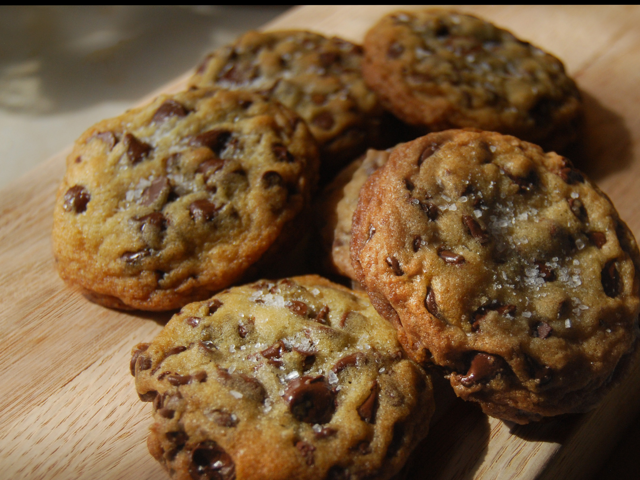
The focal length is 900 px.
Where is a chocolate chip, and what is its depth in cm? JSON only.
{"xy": [310, 399], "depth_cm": 23.5}
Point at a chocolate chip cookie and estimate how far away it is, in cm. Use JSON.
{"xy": [501, 272], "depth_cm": 24.3}
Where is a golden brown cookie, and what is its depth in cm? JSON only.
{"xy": [283, 402], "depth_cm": 23.5}
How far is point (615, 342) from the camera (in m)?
0.247
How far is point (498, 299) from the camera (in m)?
0.240
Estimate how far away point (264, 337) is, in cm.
25.0
